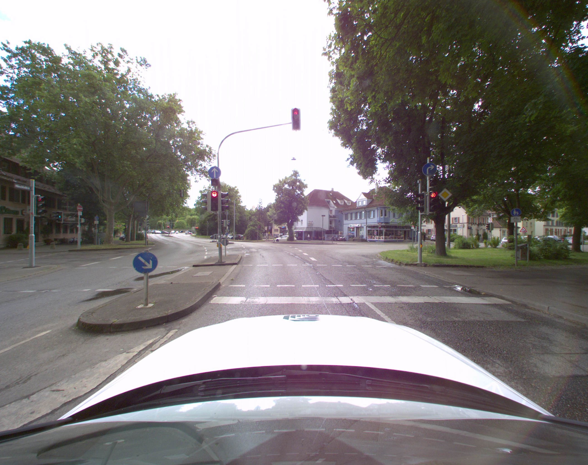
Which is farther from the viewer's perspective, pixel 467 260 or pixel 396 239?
pixel 396 239

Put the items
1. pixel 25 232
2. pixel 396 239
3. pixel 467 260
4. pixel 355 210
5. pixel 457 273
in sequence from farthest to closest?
pixel 355 210 > pixel 396 239 > pixel 25 232 > pixel 467 260 > pixel 457 273

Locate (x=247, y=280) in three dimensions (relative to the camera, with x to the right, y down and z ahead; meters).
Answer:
(-1.61, 1.55, 6.99)

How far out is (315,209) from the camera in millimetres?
57609

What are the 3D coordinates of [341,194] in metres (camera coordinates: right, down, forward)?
(13.10, -10.93, 66.51)

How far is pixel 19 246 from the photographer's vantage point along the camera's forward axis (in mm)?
19496

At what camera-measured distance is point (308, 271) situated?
8.60 m

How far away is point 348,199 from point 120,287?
63753 mm

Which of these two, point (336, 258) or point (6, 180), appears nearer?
point (336, 258)

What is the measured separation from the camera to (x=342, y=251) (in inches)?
738

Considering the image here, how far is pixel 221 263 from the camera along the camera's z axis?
408 inches

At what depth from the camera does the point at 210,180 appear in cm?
970

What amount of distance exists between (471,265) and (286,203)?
25566 mm

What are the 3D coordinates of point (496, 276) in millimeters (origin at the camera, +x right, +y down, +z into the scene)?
(7312, 1635, 8106)

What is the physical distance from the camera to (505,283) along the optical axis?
261 inches

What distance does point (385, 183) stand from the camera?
1667 centimetres

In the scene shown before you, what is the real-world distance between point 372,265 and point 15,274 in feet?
48.3

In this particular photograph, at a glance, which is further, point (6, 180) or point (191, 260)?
point (6, 180)

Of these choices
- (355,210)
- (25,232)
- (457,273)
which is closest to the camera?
(457,273)

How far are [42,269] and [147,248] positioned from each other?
48.6 ft

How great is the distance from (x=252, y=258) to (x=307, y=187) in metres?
24.1

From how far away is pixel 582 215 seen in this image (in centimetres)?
1679

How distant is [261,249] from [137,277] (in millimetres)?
13141
